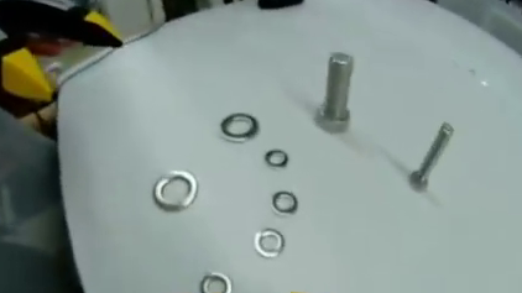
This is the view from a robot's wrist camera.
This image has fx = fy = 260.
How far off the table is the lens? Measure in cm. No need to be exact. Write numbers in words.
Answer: Sixteen centimetres
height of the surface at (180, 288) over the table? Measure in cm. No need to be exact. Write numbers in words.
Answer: Zero centimetres
